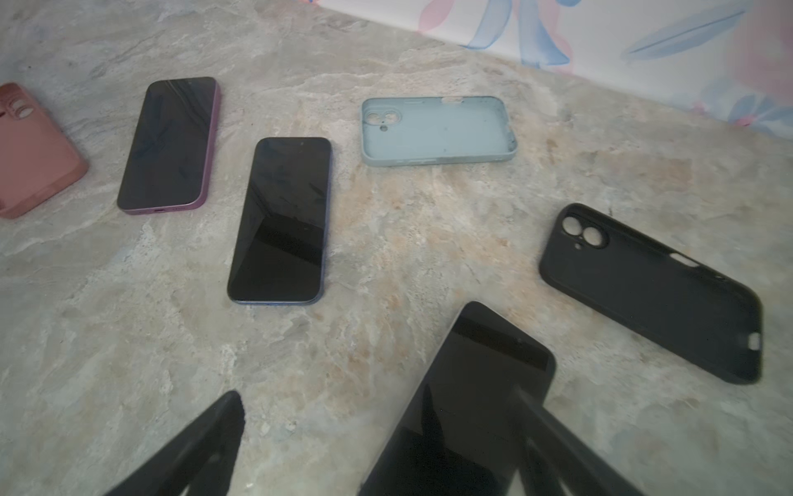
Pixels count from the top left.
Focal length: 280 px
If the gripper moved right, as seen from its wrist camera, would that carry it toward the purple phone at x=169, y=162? no
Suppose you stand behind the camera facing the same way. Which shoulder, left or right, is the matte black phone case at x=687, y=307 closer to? right
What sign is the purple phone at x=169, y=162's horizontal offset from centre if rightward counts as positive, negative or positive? negative
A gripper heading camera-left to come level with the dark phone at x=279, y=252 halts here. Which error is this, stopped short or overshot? stopped short
